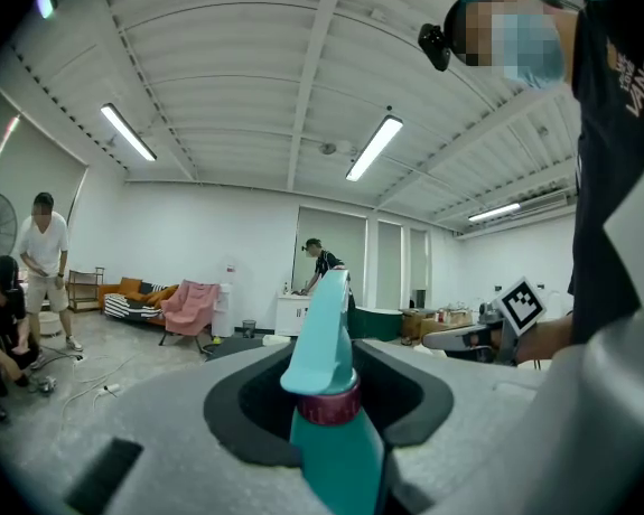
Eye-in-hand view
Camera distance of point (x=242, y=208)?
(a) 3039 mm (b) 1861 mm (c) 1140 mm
a

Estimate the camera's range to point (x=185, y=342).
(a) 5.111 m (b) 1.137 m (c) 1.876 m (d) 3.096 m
c

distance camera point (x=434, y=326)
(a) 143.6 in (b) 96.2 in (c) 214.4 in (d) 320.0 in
b

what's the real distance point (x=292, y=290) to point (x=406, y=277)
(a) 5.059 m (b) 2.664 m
b

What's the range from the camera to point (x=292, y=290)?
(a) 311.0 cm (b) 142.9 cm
a

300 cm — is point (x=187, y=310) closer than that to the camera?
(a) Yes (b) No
a

